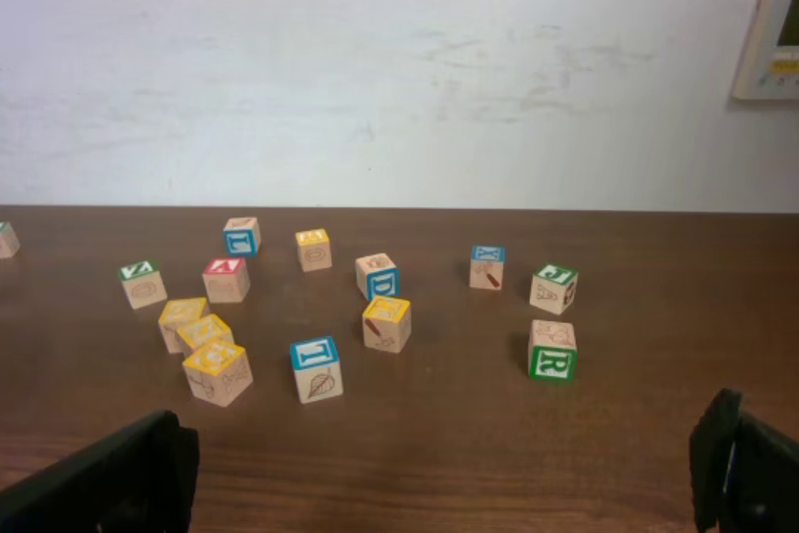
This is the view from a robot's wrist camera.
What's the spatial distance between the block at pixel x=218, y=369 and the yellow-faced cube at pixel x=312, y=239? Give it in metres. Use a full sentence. Measured in 3D, the distance from the block at pixel x=218, y=369 to the yellow-faced cube at pixel x=312, y=239 is 0.194 metres.
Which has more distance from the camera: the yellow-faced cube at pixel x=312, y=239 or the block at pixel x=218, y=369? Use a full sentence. Measured from the camera, the farther of the block at pixel x=218, y=369 and the yellow-faced cube at pixel x=312, y=239 is the yellow-faced cube.
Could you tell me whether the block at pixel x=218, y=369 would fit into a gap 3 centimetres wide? No
